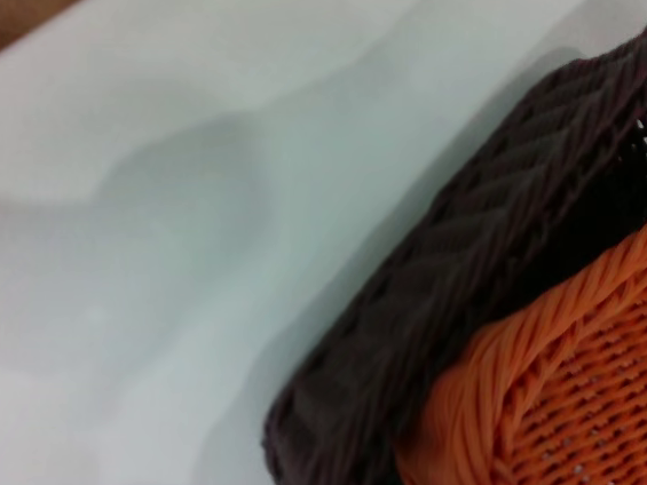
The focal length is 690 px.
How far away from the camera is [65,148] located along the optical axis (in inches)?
9.07

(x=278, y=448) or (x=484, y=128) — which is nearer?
(x=278, y=448)

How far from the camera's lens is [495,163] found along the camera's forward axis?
11.46 inches

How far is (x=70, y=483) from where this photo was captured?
250mm

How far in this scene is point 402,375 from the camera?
0.668 feet

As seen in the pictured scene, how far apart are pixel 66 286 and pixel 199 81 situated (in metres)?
0.086

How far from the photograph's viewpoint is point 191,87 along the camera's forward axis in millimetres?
250

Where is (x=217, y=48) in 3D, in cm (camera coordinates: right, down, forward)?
(-3.9, -7.1, 25.2)

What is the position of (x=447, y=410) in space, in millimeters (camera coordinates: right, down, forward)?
(35, 47, 195)

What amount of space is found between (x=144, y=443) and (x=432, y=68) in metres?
0.197

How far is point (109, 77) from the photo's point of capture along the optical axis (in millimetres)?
234

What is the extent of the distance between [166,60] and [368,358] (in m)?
0.125

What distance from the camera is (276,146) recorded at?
0.272m

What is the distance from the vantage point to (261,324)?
0.282 metres

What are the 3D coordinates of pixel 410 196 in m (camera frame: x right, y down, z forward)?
(0.039, -0.021, 0.314)

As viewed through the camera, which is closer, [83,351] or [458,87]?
[83,351]

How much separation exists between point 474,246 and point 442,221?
0.064 metres

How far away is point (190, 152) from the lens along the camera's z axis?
0.831 feet

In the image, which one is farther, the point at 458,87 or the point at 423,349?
the point at 458,87

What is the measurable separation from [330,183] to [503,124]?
9.8cm
